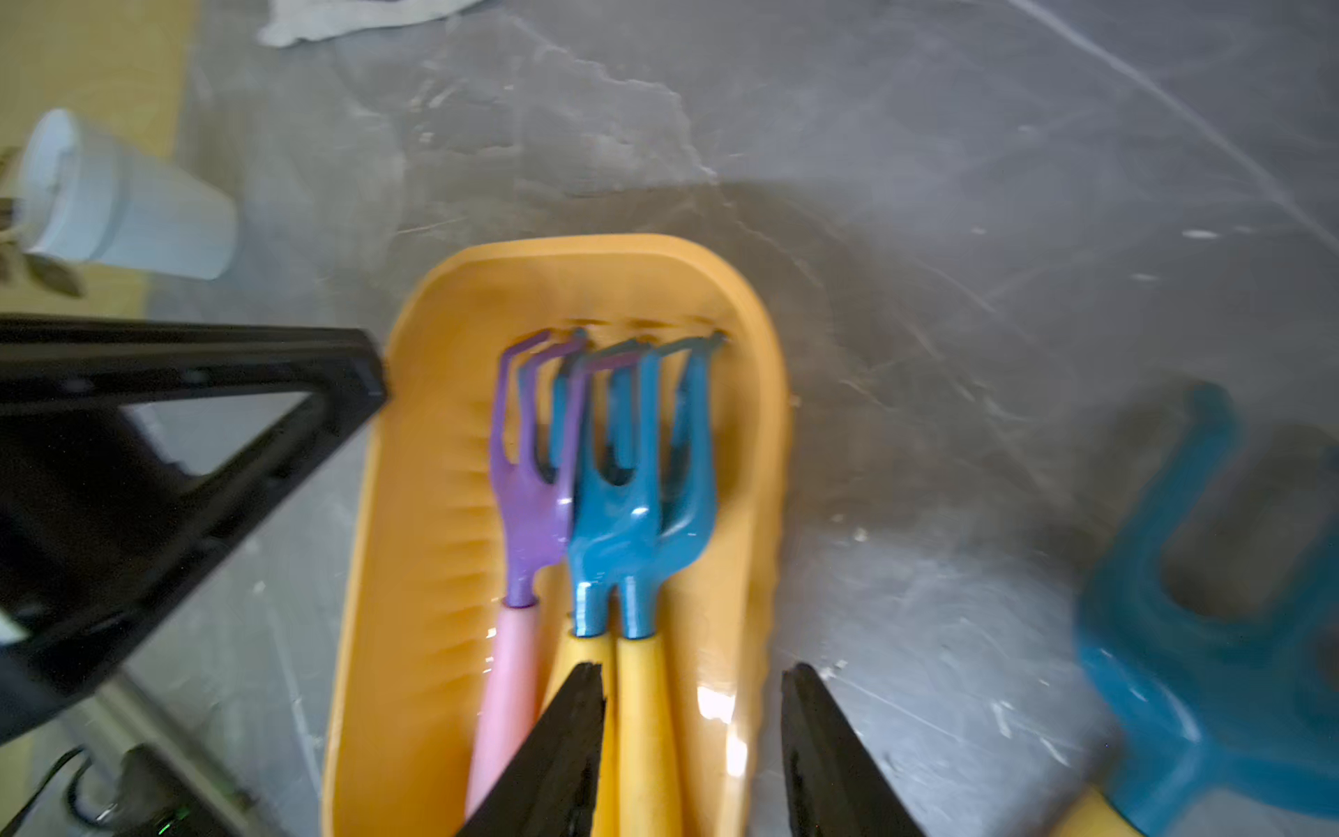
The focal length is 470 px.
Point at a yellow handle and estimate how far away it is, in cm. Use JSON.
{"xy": [648, 765], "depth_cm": 17.6}
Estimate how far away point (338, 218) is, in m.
0.331
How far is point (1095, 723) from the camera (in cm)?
14.3
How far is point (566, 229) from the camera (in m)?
0.246
